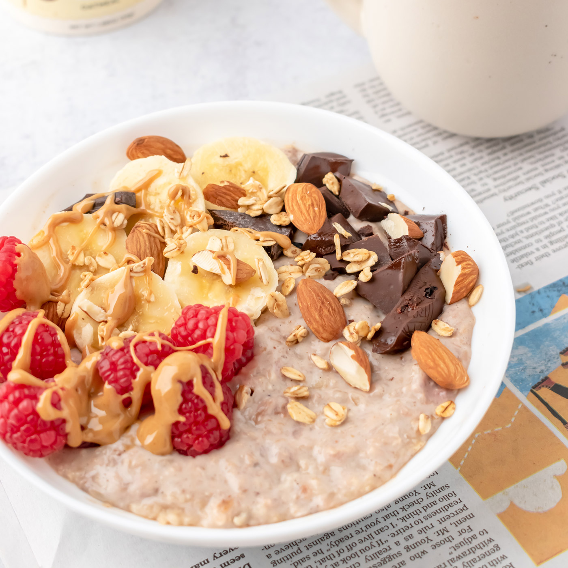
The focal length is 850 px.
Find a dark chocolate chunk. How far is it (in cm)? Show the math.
Position in the image: (411, 311)
Endpoints: (381, 352), (435, 259)
Apparent size = √((435 − 381)² + (352 − 259)²) = 108 px
Real size ≈ 3.1 cm
Depth = focal length × real size / apparent size = 850 × 3.1 / 108 = 24.4 cm
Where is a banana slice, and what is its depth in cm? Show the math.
Position in the image: (214, 282)
Endpoints: (168, 266), (277, 281)
Apparent size = √((277 − 168)² + (281 − 266)²) = 110 px
Real size ≈ 3.3 cm
Depth = focal length × real size / apparent size = 850 × 3.3 / 110 = 25.5 cm
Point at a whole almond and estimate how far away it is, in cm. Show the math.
Position in the image: (320, 309)
Endpoints: (302, 279), (336, 337)
Apparent size = √((336 − 302)² + (337 − 279)²) = 67 px
Real size ≈ 2.0 cm
Depth = focal length × real size / apparent size = 850 × 2.0 / 67 = 25.4 cm
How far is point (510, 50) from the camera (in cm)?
27.6
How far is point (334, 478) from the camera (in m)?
0.22
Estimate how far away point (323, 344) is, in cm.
24.8
